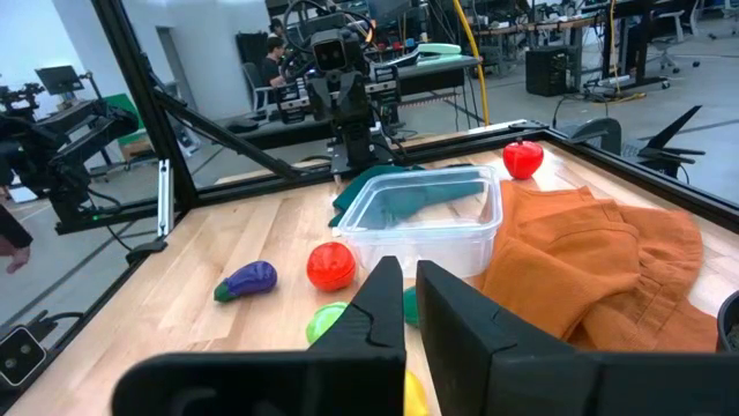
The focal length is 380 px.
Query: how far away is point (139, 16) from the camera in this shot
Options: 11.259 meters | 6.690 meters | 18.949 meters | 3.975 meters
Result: 3.975 meters
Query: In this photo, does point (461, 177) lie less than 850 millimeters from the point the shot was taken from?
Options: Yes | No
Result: Yes
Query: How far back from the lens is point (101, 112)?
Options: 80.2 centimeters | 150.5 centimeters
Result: 80.2 centimeters
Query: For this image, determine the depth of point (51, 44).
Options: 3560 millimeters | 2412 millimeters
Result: 3560 millimeters
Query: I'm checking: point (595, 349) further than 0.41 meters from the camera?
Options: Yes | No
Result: No
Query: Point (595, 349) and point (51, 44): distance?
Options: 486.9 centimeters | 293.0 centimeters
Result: 486.9 centimeters
